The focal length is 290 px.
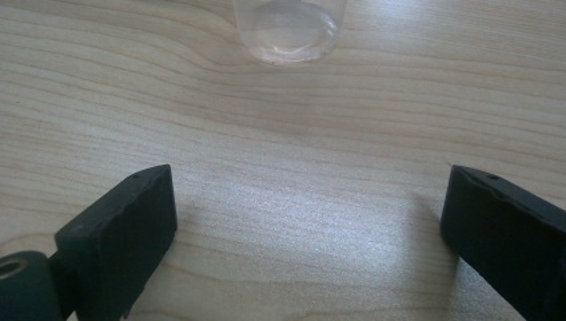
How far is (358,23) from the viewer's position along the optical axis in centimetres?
14.6

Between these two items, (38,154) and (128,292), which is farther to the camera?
(38,154)

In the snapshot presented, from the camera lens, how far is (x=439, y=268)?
9.5 centimetres

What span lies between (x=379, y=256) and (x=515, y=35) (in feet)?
0.436

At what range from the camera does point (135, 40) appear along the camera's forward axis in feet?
0.466

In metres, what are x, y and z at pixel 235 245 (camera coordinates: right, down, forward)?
(-0.016, 0.029, 0.098)

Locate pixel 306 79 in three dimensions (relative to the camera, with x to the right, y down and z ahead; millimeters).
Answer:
(11, -36, 130)

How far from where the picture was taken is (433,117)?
0.396ft

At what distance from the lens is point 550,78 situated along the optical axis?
0.130 metres

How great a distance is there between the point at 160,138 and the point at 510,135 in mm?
142

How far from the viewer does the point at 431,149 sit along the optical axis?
114 mm

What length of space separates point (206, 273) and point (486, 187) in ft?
0.277

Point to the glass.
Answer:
[287,31]

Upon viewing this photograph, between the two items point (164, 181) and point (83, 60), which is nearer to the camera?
point (164, 181)

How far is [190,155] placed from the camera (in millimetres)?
114

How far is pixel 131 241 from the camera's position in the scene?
0.218ft

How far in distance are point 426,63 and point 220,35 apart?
9.9 centimetres

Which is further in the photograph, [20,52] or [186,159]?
[20,52]
